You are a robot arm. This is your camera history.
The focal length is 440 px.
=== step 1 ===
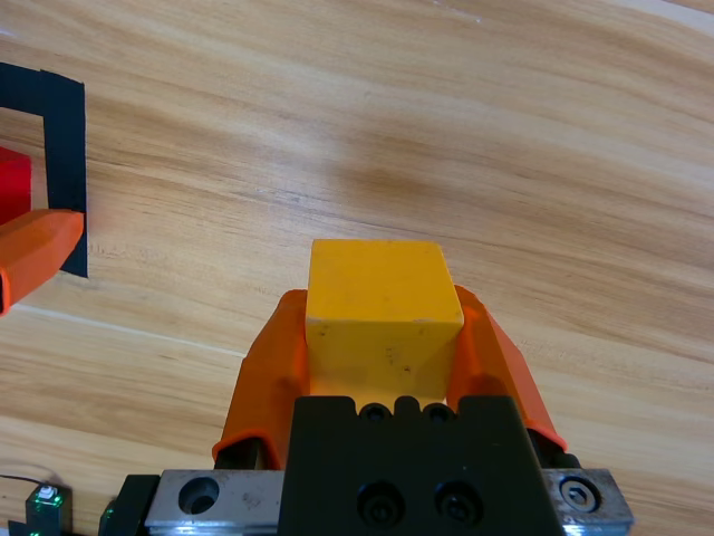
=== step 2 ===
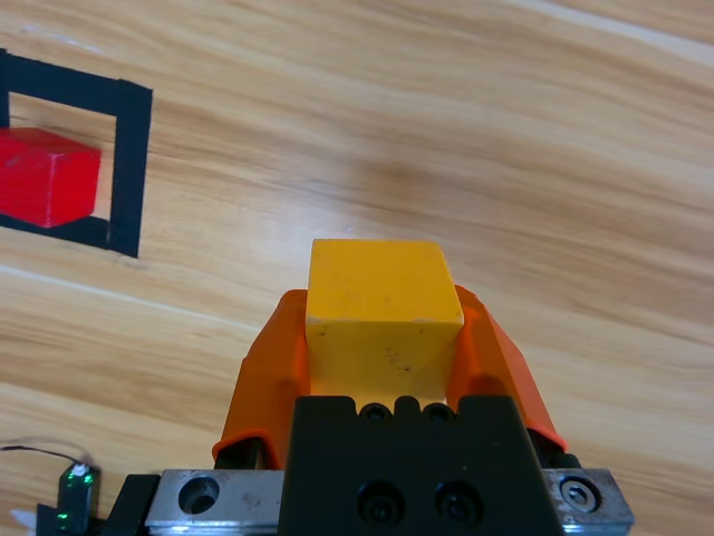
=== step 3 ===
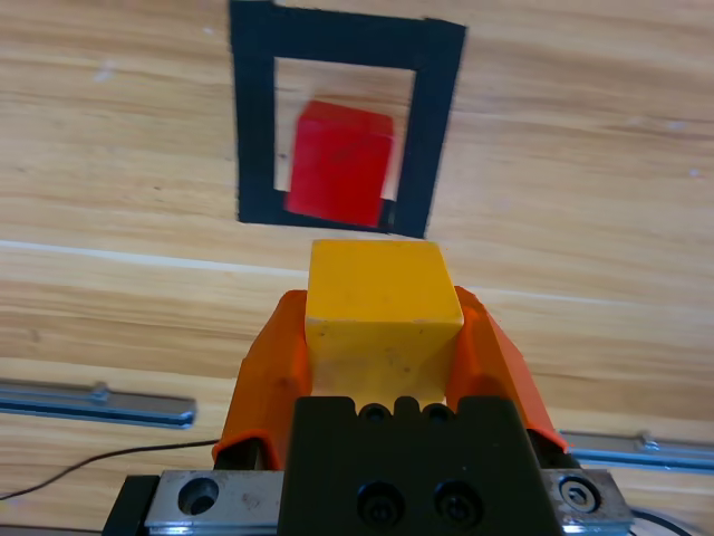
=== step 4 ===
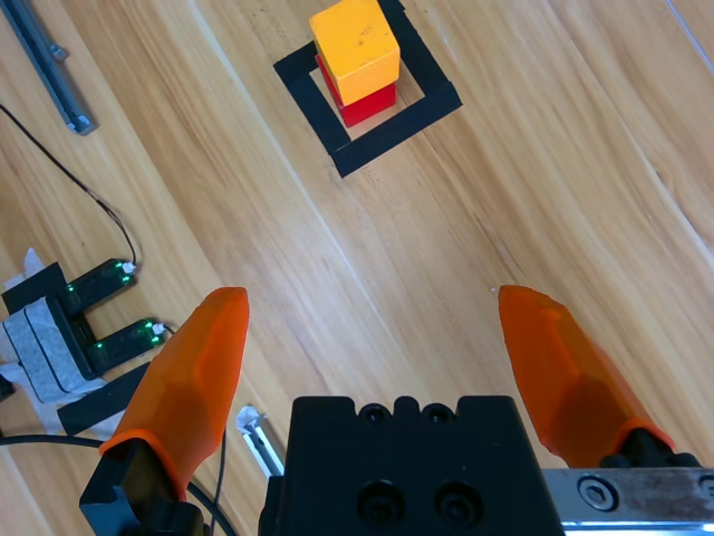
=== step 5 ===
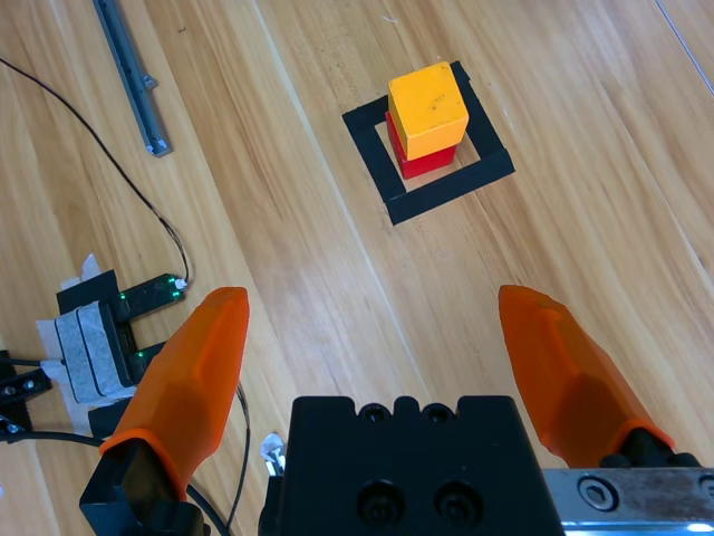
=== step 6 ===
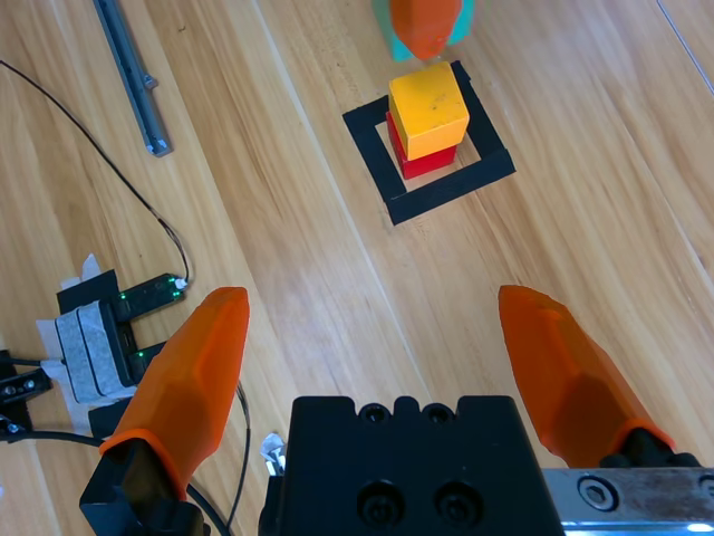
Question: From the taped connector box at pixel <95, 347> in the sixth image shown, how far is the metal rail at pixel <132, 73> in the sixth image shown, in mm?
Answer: Around 233 millimeters

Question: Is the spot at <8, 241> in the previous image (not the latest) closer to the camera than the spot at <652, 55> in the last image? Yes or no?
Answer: No

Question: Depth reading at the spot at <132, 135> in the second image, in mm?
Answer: Around 253 millimeters

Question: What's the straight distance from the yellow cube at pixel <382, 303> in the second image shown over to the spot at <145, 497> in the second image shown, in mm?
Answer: Around 68 millimeters

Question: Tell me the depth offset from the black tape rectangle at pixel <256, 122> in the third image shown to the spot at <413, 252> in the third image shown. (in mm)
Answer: Around -75 millimeters

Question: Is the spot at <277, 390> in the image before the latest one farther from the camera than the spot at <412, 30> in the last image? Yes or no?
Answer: Yes

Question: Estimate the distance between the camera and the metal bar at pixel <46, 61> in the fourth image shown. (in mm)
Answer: Around 331 millimeters

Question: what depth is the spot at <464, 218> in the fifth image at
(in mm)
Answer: Around 337 millimeters

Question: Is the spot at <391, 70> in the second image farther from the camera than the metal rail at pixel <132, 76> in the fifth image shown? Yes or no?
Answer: No

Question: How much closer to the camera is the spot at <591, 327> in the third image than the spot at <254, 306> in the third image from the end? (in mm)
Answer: 64 millimeters

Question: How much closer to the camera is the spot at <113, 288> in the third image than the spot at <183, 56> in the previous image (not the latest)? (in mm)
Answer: 117 millimeters

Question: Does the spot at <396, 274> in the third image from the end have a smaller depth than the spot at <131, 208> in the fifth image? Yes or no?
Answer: Yes

